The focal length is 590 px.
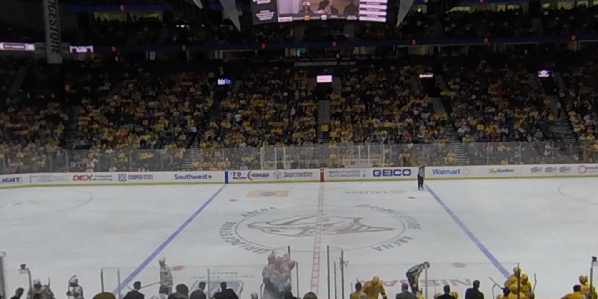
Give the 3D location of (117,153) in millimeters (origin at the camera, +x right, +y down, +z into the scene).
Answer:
(-7902, 191, 26058)

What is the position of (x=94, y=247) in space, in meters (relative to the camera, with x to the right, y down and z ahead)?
(-5.32, 2.57, 15.59)

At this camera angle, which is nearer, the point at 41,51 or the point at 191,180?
the point at 191,180

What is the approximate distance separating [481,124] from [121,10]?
23167mm

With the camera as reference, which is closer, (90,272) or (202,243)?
(90,272)

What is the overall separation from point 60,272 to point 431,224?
33.1 ft

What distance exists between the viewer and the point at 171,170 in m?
26.3

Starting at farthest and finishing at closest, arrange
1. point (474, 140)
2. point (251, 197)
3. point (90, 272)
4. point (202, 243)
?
1. point (474, 140)
2. point (251, 197)
3. point (202, 243)
4. point (90, 272)

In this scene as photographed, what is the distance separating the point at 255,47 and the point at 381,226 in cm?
2203

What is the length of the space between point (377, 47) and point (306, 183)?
15636 millimetres

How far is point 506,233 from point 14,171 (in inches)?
815

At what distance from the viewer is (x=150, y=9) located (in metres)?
37.2

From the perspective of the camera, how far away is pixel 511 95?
108 feet

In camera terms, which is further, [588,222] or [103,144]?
[103,144]

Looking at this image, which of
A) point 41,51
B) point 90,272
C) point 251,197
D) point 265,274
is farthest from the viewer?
point 41,51

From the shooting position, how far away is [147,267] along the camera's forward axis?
13.2 m

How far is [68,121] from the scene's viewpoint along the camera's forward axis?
1315 inches

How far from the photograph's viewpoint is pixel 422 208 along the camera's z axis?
19743mm

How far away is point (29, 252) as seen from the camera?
1526 centimetres

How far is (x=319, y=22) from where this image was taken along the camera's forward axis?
127 ft

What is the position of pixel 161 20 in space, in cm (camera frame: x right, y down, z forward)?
(-927, -872, 3998)

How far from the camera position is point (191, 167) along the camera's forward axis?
2616 cm

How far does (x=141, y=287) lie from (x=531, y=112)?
26.0 metres
